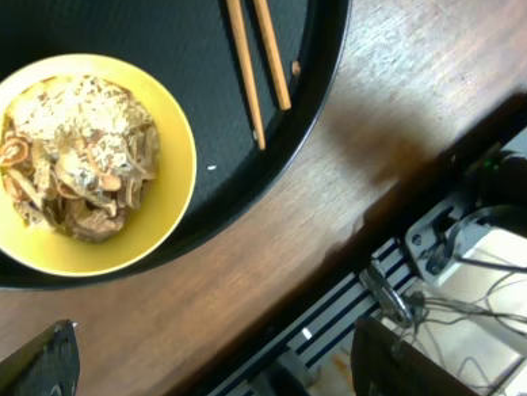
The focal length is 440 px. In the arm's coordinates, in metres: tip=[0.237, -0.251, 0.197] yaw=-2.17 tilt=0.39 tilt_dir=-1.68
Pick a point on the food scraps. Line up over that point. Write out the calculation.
Food scraps: pixel (77, 145)
Going straight down, the gripper lands at: (111, 163)
Gap right in the image: about -0.018 m
Gap up in the image: about 0.011 m
Image right, in the arm's axes = (cos(yaw), sin(yaw)) = (cos(-2.17), sin(-2.17)) = (-0.564, -0.826)
Image up, in the arm's axes = (-sin(yaw), cos(yaw)) = (0.826, -0.564)
Move = gap right * image right + gap up * image up = -0.018 * (-0.564, -0.826) + 0.011 * (0.826, -0.564) = (0.019, 0.009) m
New position = tip + move = (0.237, -0.251) + (0.019, 0.009) = (0.256, -0.242) m
Distance to move = sqrt(0.019^2 + 0.009^2) = 0.021 m
Lined up before moving (within 0.02 m)? 0.021 >= 0.02, so no
